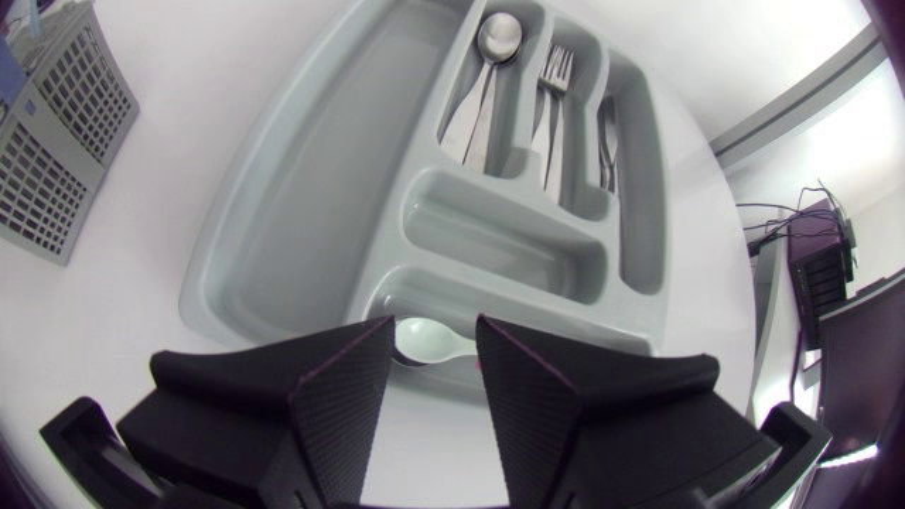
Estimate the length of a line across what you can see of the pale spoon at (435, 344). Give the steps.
True span: about 2.3 cm
Edge pixels: (435, 321), (435, 364)
Apparent span = 364 - 321 = 43 px
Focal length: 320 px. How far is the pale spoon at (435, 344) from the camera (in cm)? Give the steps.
Distance from the camera = focal length * true span / apparent span = 320 * 2.3 / 43 = 17.1 cm
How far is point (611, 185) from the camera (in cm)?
25.6
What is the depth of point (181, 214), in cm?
15.4
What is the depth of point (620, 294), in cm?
17.5
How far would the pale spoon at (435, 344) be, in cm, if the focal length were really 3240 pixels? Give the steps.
Distance from the camera = focal length * true span / apparent span = 3240 * 2.3 / 43 = 173.3 cm
